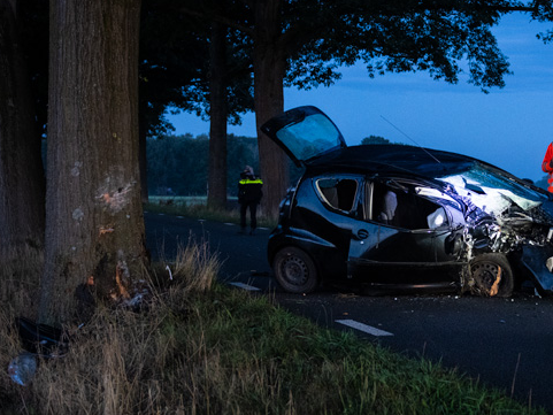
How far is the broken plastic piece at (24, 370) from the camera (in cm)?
658.2
